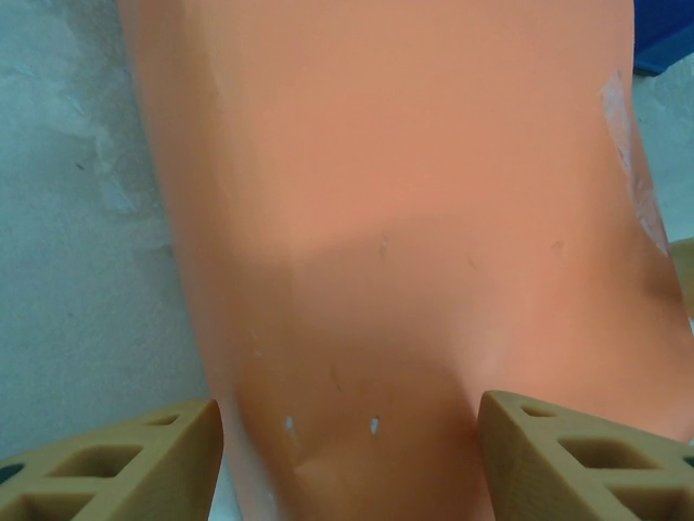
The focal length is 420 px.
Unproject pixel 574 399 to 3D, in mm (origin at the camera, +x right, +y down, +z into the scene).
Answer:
(62, 38, 113)

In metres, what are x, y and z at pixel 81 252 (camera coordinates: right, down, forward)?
(-0.076, -0.002, 0.122)

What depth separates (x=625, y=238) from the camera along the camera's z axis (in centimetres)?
12.6

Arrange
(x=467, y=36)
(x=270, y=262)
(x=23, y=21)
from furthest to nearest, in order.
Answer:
(x=23, y=21)
(x=467, y=36)
(x=270, y=262)

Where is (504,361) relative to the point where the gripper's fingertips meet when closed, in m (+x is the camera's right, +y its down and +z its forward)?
(0.038, -0.009, 0.007)

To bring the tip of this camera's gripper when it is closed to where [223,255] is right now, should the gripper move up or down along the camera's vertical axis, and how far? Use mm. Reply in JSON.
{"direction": "up", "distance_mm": 35}

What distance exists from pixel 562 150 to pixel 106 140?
13.3 cm

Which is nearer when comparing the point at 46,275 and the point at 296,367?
the point at 296,367

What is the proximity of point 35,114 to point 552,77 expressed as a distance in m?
0.145

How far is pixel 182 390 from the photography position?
13.0cm

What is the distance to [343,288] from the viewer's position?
0.271ft

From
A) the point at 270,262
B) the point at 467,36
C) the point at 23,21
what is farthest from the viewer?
the point at 23,21

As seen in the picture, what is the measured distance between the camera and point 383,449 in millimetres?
86

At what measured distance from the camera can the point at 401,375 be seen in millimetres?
88

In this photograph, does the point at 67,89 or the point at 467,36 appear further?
the point at 67,89

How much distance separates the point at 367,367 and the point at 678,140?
0.367 m

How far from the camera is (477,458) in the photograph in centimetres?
9.6

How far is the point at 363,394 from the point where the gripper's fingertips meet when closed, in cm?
1.3

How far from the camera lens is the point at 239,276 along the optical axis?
7.9cm

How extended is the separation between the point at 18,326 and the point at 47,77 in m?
0.072

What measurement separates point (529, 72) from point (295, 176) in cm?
7.1

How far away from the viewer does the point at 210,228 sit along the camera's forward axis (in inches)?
3.21

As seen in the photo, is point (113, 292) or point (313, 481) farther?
point (113, 292)

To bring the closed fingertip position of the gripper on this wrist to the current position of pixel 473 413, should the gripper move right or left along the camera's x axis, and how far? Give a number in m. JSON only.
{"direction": "right", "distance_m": 0.029}

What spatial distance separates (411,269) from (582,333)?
0.061 m

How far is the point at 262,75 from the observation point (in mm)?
77

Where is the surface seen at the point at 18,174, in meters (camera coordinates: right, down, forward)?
(-0.090, -0.023, 0.117)
